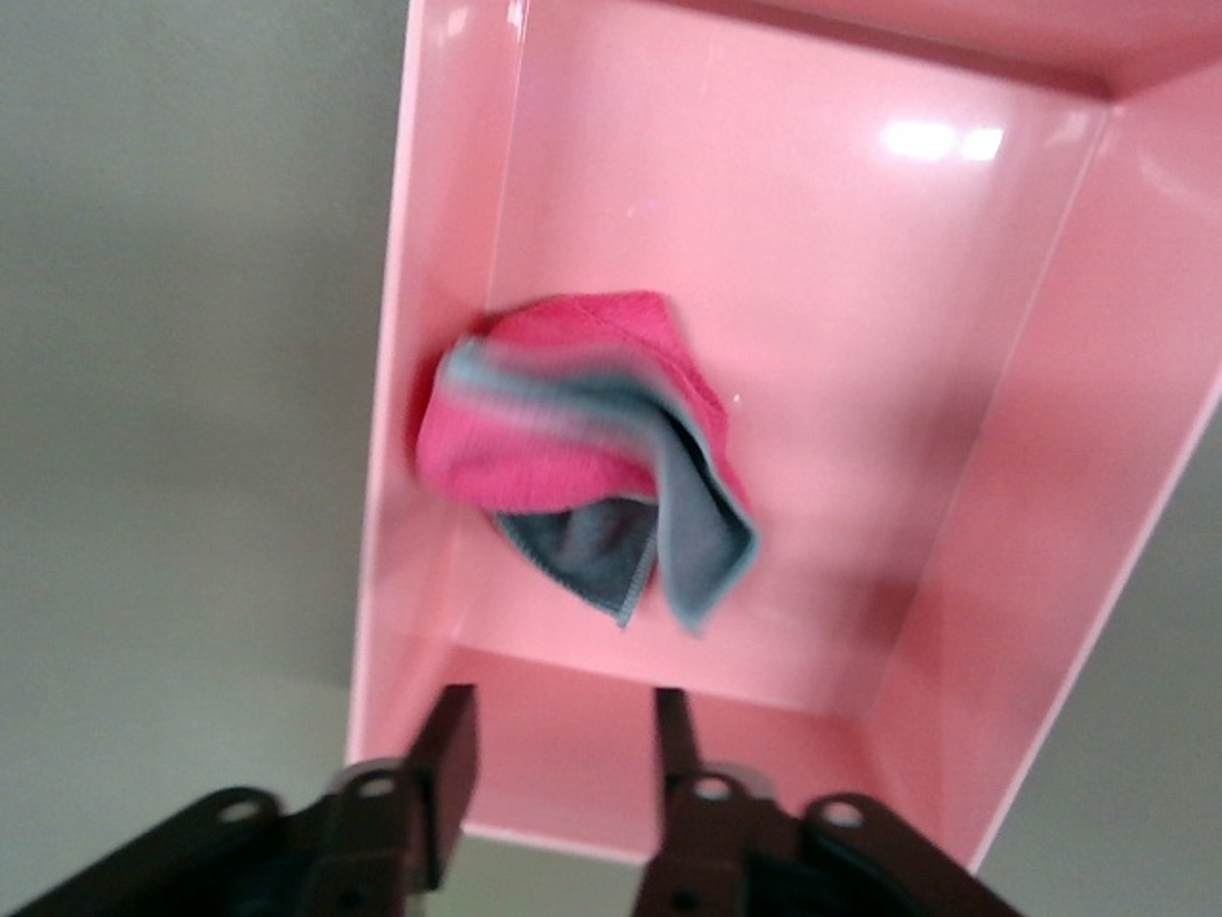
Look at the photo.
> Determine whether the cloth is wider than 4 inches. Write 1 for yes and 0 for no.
1
